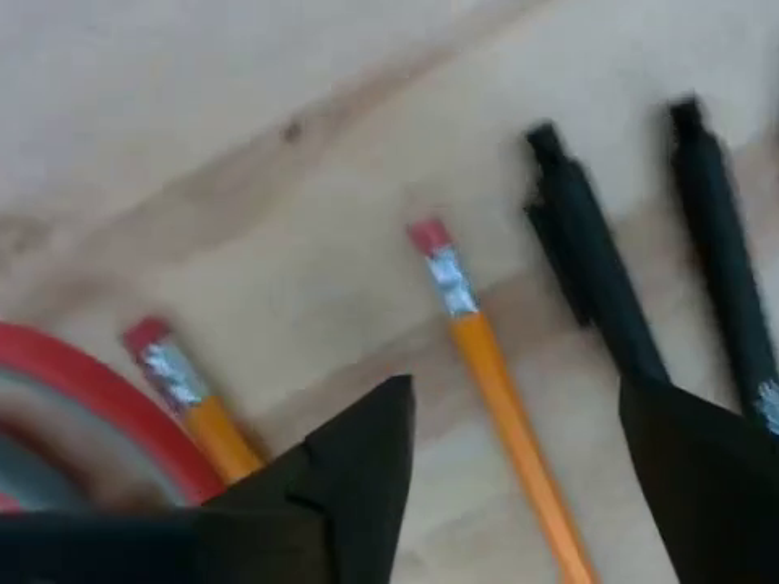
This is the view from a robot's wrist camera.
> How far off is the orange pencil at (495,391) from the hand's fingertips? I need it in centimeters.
0.5 cm
